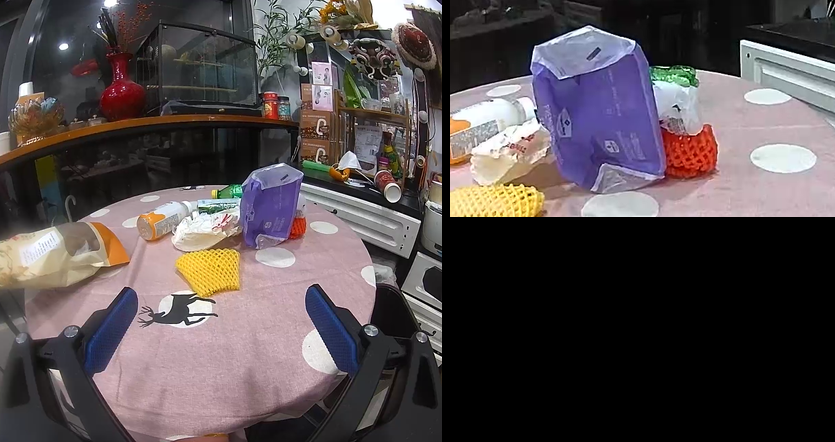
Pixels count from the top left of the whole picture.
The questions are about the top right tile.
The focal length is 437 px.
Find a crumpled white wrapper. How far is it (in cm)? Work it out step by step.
Position in the image: (508, 153)
Endpoints: (497, 134), (523, 175)
Size in pixels = sqrt((523 - 497)^2 + (175 - 134)^2) = 49 px
Real size ≈ 4.6 cm
Depth = focal length * real size / size in pixels = 437 * 4.6 / 49 = 41.0 cm
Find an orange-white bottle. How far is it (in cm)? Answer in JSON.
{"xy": [476, 124], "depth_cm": 49.4}
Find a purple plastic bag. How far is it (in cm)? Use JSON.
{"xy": [596, 110], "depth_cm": 36.8}
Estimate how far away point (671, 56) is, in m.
1.74
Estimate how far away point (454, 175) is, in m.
0.47
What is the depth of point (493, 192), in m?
0.38
